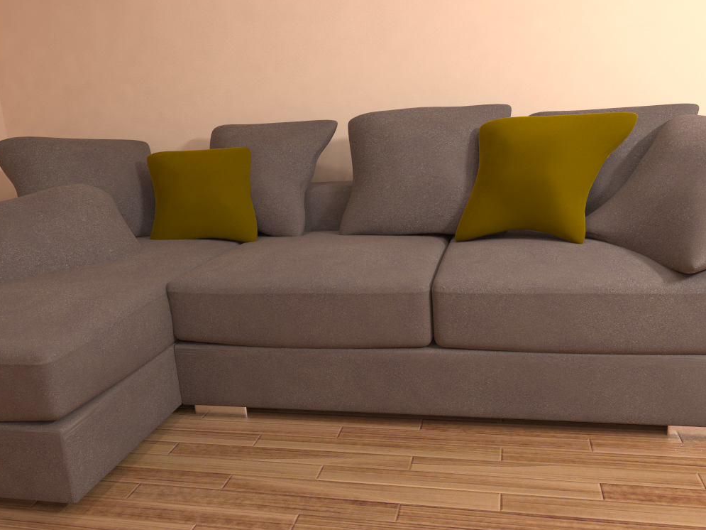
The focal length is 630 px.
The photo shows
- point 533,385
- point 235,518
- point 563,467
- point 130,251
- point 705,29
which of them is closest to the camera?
point 235,518

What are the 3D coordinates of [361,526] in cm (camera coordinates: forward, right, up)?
(176, 2, -73)

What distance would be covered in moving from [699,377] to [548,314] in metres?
0.51

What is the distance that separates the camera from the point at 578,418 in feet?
6.94

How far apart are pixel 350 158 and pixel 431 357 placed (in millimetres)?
1674

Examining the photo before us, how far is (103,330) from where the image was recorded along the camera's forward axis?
6.58 feet

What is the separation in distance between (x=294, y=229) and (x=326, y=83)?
96 centimetres

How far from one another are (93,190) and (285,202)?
878mm

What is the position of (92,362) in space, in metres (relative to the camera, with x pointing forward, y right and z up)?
(1.94, -0.80, -0.30)

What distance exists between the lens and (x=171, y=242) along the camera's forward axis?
2.97 metres

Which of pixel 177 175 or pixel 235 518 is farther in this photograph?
pixel 177 175

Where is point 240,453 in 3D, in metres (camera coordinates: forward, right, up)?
(2.19, -0.39, -0.65)

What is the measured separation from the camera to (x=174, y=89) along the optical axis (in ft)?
12.1

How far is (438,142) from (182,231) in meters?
1.28

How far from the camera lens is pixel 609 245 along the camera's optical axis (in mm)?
2282

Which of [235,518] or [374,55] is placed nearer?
[235,518]

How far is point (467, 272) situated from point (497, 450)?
23.6 inches

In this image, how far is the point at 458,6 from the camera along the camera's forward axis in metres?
3.22

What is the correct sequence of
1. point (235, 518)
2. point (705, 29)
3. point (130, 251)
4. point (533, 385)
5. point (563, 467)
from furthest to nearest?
point (705, 29) → point (130, 251) → point (533, 385) → point (563, 467) → point (235, 518)

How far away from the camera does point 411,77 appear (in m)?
3.36

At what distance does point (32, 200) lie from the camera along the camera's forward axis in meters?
2.66

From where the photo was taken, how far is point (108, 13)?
366cm
